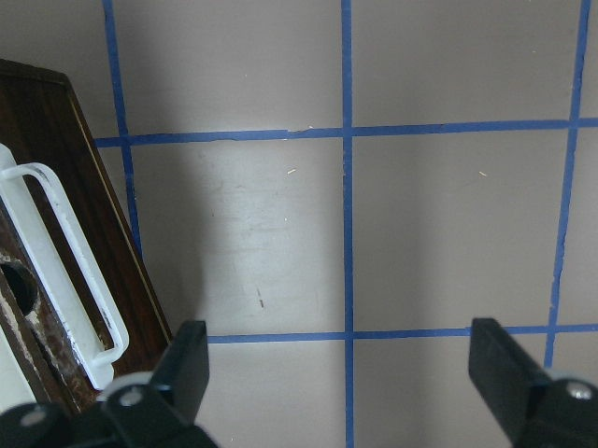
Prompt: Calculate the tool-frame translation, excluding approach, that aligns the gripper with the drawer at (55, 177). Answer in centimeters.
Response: 19.7 left and 3.7 up

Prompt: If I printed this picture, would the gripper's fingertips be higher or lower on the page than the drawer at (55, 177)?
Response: lower

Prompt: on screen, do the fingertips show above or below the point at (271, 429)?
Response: above

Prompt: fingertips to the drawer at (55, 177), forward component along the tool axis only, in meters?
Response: 0.164

